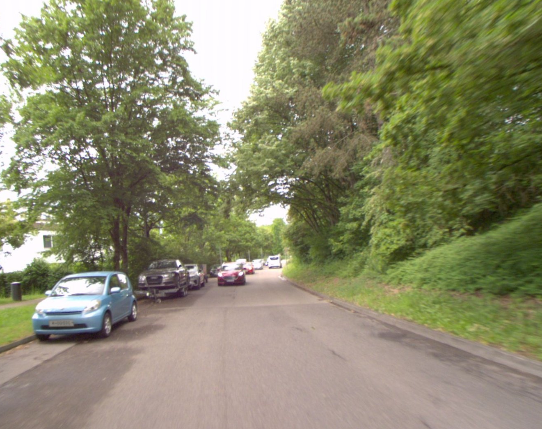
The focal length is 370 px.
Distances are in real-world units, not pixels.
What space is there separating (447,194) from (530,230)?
111 inches

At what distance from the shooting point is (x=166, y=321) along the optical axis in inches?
423

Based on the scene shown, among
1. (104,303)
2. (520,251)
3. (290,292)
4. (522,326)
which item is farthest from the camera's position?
(290,292)

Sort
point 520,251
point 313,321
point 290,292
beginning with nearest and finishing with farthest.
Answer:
point 520,251 < point 313,321 < point 290,292

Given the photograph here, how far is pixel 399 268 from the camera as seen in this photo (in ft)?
44.5

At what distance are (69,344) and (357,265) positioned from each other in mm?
12455

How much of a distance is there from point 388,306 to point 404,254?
3459 millimetres

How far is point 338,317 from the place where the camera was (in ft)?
36.7

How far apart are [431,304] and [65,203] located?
11.7m

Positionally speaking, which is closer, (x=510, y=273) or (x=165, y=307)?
(x=510, y=273)

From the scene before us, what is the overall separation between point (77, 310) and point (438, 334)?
7.40 metres

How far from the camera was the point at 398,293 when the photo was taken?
11.8 m

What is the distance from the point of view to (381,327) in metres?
9.36

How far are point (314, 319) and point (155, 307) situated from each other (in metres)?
7.04

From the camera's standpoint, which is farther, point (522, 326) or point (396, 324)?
point (396, 324)

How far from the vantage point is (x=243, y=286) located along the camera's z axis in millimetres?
25064

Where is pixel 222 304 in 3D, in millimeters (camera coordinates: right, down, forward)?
(-2109, 3692, 14976)

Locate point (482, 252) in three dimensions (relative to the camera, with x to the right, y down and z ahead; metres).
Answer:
(4.84, 0.99, 9.83)

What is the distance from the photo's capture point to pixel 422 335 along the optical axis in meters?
7.85

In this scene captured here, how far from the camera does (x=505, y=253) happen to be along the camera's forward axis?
9193 millimetres

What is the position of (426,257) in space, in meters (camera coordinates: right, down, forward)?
(4.63, 1.40, 12.50)

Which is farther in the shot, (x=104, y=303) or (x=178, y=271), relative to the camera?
(x=178, y=271)

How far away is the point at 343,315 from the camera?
37.5 ft
